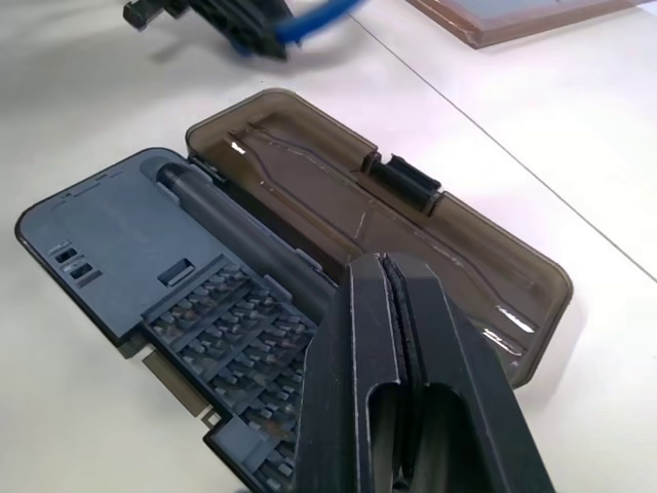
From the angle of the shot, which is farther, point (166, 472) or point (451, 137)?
point (451, 137)

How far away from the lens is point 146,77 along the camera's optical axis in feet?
0.944

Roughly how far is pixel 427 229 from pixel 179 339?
141 millimetres

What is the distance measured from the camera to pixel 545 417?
178 millimetres

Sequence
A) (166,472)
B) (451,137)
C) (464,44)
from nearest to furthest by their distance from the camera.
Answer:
(166,472)
(451,137)
(464,44)

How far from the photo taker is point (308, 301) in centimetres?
16.8

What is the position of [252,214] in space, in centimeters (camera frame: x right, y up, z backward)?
(-3.6, 1.6, -20.3)

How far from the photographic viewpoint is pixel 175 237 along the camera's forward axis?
0.586ft

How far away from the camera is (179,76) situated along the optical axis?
294mm

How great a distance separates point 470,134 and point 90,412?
11.78 inches

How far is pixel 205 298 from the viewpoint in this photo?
16.5 cm

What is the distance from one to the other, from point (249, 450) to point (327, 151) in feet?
0.551

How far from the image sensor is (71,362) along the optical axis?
163 mm

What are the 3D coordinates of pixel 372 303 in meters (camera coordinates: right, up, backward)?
(0.008, -0.010, -0.071)

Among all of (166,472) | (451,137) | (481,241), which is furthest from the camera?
(451,137)

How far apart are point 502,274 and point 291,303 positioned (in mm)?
118

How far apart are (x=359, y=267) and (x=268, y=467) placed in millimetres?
93

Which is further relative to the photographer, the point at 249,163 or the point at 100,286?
the point at 249,163

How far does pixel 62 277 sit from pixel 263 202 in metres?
0.098

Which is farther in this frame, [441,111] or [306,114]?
[441,111]

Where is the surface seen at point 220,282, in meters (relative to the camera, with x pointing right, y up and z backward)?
(-0.043, -0.016, -0.170)

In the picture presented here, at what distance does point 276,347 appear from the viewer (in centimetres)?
15.8

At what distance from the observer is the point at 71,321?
0.173 meters
